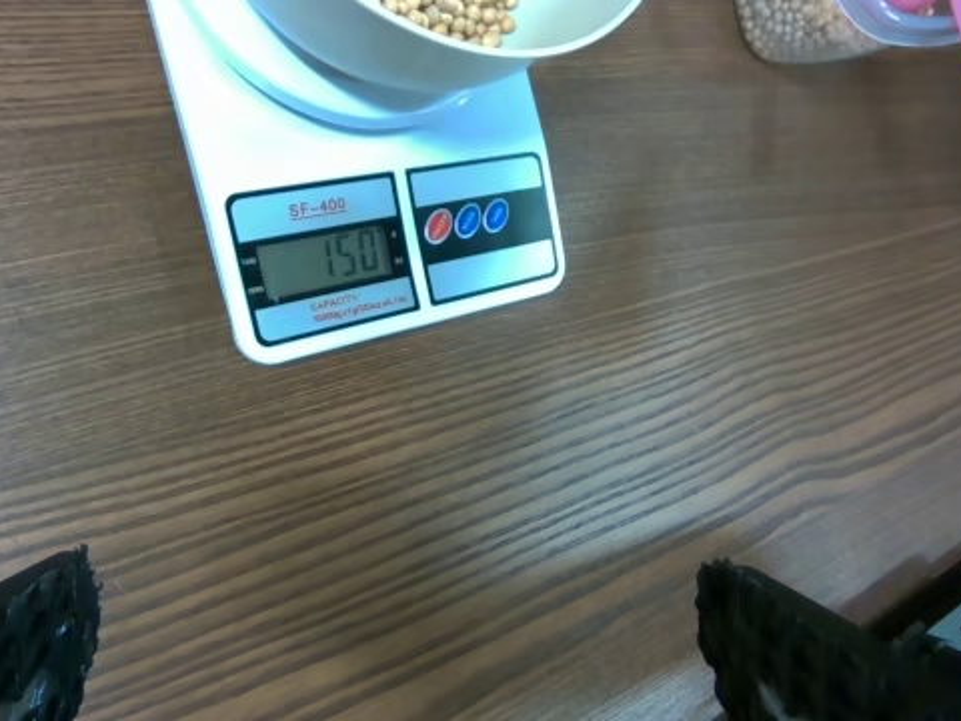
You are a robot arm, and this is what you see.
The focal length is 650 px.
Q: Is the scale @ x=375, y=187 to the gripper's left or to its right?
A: left
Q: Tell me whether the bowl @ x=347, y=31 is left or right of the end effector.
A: left
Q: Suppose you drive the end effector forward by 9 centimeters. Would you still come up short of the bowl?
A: yes
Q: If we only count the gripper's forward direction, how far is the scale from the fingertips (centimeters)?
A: 18.6
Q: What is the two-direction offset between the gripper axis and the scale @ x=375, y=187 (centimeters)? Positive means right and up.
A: [-1.5, 2.2]
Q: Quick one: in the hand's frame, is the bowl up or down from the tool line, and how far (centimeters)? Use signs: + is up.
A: 7.6
